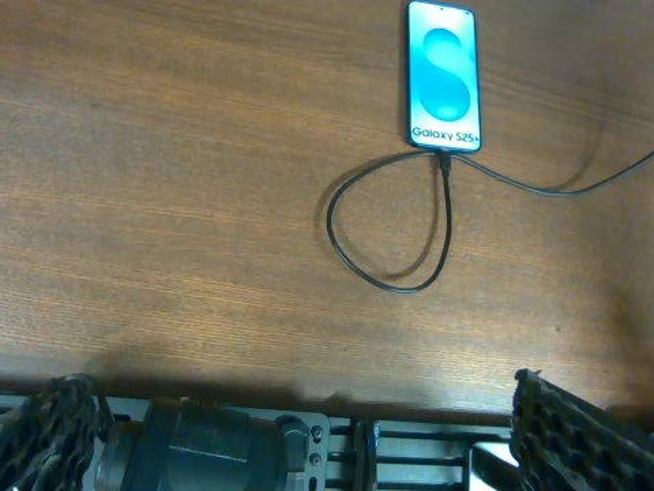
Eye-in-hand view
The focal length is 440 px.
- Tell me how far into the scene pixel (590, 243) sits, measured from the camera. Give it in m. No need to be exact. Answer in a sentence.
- The estimated depth of pixel (590, 243) from the camera is 0.47 metres.
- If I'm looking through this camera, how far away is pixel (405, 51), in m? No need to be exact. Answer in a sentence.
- The camera depth at pixel (405, 51) is 0.45 metres.
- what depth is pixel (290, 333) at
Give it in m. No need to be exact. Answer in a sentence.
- Pixel (290, 333) sits 0.37 metres from the camera.
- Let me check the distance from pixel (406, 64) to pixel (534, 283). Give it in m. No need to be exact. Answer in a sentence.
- distance from pixel (406, 64) to pixel (534, 283) is roughly 0.25 metres
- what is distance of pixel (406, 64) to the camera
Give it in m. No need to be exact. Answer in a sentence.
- The distance from the camera to pixel (406, 64) comes out to 0.44 metres.
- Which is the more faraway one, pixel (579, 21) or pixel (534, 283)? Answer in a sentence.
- Checking pixel (579, 21) against pixel (534, 283), the farther from the camera turns out to be pixel (579, 21).
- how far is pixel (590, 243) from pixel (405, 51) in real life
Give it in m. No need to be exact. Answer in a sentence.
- The real-world distance between pixel (405, 51) and pixel (590, 243) is approximately 0.27 metres.
